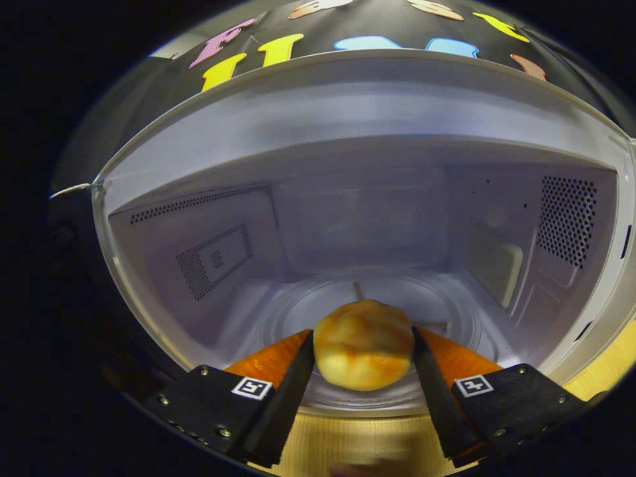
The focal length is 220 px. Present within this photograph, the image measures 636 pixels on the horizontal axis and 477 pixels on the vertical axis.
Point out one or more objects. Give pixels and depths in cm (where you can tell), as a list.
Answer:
- round golden bun (364, 344): 10.7 cm
- thin white wire (70, 189)
- light wooden tabletop (358, 444)
- open white microwave (358, 106)
- glass turntable (458, 318)

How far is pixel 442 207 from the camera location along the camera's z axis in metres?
0.25

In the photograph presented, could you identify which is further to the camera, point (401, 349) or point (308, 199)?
point (308, 199)

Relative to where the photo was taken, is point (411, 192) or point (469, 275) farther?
point (411, 192)

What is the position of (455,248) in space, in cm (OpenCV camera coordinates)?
(17.6, 1.4, 23.9)

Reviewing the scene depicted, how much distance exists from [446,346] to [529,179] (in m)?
0.14

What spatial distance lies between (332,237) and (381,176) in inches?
4.55

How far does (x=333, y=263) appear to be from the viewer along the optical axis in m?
0.32

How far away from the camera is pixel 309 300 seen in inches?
10.14

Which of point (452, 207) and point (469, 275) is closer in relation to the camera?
point (469, 275)

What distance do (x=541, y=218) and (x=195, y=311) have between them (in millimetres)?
265

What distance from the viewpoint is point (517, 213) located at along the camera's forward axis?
11.0cm

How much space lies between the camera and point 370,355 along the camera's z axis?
0.10 metres

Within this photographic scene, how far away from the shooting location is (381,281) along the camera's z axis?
26.8cm

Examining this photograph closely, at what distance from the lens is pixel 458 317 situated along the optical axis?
0.561ft

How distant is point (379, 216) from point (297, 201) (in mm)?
114

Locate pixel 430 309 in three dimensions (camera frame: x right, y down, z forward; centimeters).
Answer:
(11.6, 8.7, 19.5)

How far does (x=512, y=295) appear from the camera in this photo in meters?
0.12
